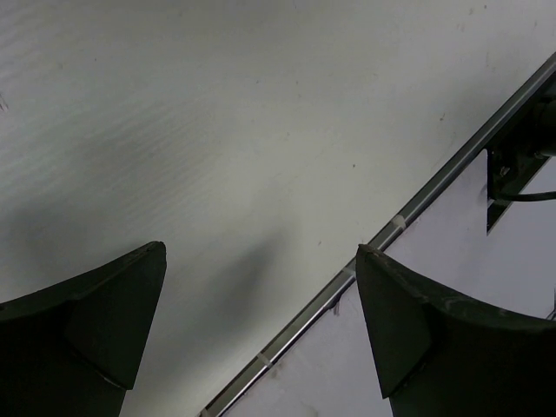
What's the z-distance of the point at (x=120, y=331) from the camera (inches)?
~4.2 in
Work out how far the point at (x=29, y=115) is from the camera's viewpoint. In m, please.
~0.134 m
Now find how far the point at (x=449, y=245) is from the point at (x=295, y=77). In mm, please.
~253 mm
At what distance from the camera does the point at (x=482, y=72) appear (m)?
~0.311 m
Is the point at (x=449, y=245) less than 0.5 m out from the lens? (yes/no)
yes
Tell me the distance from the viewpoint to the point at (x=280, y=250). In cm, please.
~22.6 cm
